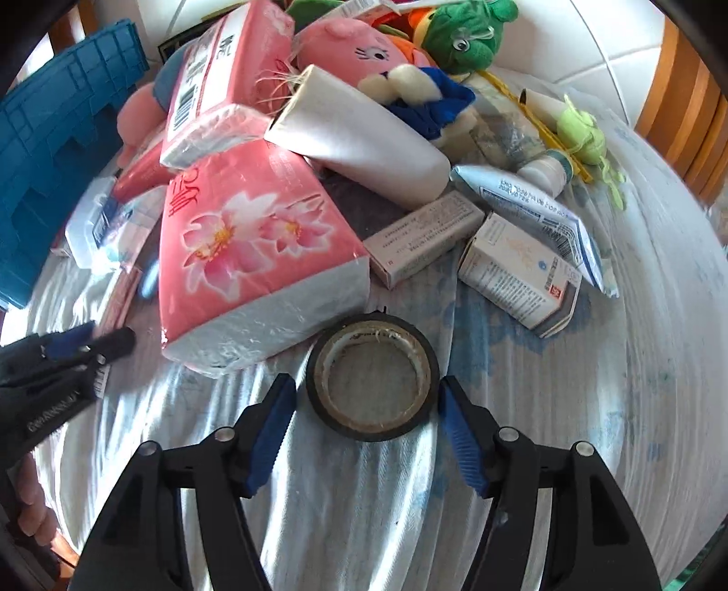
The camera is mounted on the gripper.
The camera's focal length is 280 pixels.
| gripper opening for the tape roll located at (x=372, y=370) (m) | 0.053 |
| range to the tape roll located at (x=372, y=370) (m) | 0.120 |
